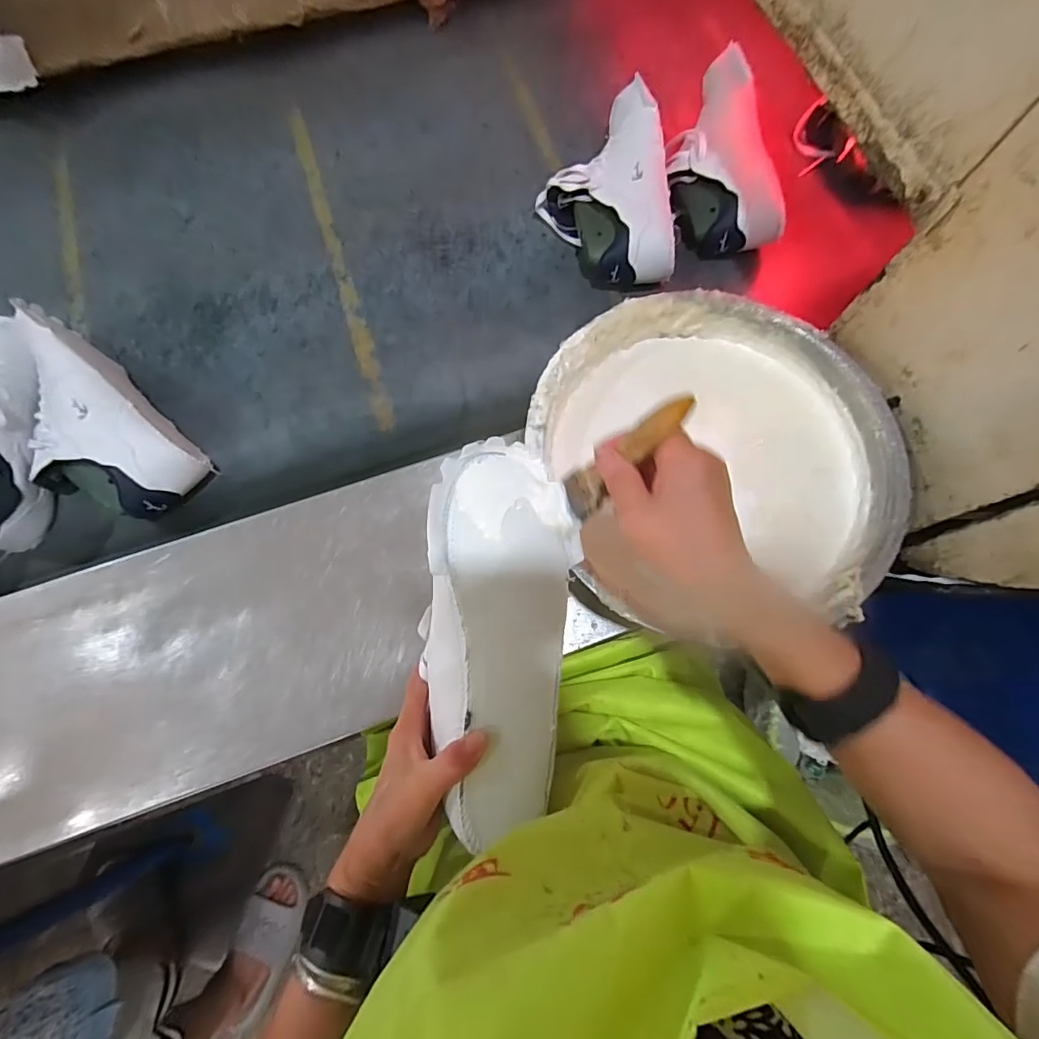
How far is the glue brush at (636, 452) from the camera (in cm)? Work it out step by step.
Opposite edges: (571, 511), (691, 394)
True span across the line of sight ≈ 10.7 cm
Span in the image = √((691 − 571)² + (511 − 394)²) = 168 px
Focal length ≈ 500 px
Depth = focal length × true span / span in the image = 500 × 10.7 / 168 = 31.8 cm
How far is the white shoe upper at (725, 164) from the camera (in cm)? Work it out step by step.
Opposite edges: (716, 57), (763, 246)
True span across the line of sight ≈ 24.6 cm
Span in the image = √((763 − 716)² + (246 − 57)²) = 195 px
Depth = focal length × true span / span in the image = 500 × 24.6 / 195 = 63.1 cm
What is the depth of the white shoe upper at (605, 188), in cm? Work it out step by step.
Opposite edges: (634, 76), (658, 285)
True span across the line of sight ≈ 26.7 cm
Span in the image = √((658 − 634)² + (285 − 76)²) = 210 px
Depth = focal length × true span / span in the image = 500 × 26.7 / 210 = 63.6 cm
